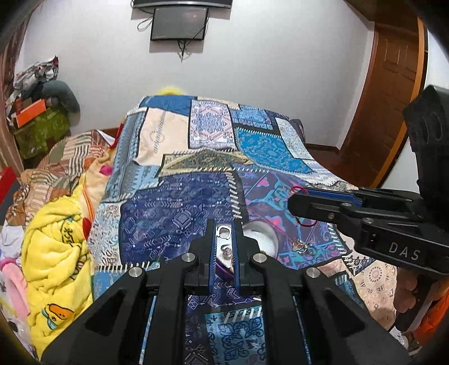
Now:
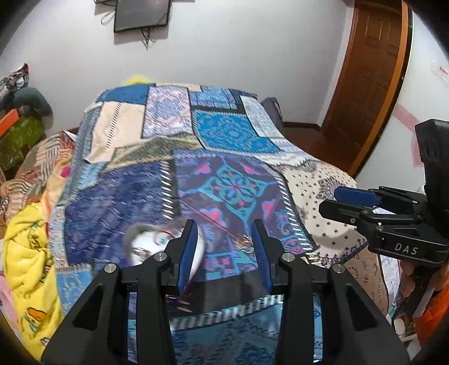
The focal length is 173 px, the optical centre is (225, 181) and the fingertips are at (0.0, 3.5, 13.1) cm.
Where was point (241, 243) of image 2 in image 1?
[296, 245]
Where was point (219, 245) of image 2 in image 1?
[281, 246]
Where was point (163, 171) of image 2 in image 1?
[230, 181]
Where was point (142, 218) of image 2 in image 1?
[214, 221]
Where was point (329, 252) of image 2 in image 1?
[359, 255]
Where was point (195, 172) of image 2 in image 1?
[257, 184]
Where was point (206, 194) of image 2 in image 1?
[269, 204]
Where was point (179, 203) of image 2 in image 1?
[247, 210]
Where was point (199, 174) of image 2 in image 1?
[260, 186]
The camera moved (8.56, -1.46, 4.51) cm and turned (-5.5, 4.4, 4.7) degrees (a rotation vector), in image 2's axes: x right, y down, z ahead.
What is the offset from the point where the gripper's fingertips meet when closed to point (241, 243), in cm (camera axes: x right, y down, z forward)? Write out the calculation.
In image 1: (296, 245)
Lens distortion: too large to triangulate
Depth by eye: about 23.7 cm
Right of the camera: about 2.4 cm
Down from the camera: about 8.9 cm
From the fingertips = (right, down, depth) - fingertips = (2.4, 8.9, 23.7) - (0.0, 3.5, 13.1) = (2.4, 5.4, 10.6) cm
Between the fingers? no
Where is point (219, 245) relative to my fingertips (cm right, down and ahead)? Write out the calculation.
In image 1: (281, 246)
Lens distortion: too large to triangulate
Depth by eye: about 22.8 cm
Right of the camera: about -0.9 cm
Down from the camera: about 8.9 cm
From the fingertips = (right, down, depth) - fingertips = (-0.9, 8.9, 22.8) - (0.0, 3.5, 13.1) = (-0.9, 5.4, 9.7) cm
Between the fingers? no
